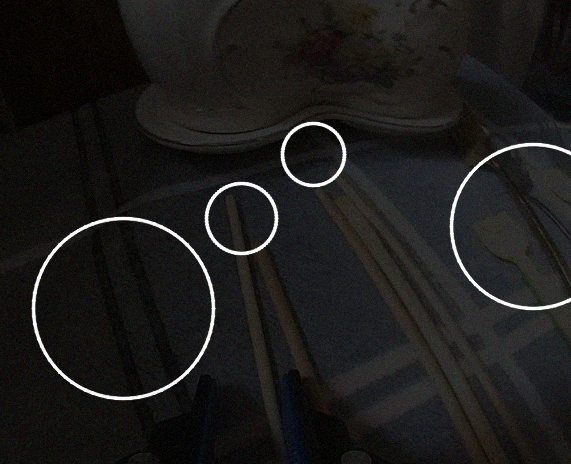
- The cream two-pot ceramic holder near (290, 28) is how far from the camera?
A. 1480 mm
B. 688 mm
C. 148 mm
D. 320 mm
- C
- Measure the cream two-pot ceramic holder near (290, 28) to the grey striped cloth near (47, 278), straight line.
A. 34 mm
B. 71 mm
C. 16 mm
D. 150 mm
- D
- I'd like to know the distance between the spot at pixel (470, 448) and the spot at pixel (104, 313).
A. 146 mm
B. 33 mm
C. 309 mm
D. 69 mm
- A
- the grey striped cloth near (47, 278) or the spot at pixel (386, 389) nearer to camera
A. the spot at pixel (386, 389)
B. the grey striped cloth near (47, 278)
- A
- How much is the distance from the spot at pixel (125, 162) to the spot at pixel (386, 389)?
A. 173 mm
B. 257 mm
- A
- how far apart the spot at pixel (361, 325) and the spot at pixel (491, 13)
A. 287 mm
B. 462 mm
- B
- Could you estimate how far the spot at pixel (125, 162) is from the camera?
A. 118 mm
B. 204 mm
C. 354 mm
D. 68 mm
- B
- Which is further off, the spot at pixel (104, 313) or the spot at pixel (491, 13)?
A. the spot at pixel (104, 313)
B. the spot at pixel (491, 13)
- B
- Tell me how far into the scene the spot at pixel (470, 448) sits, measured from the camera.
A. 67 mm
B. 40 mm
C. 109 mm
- C
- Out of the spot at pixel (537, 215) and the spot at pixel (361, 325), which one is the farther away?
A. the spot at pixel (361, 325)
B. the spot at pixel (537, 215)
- B
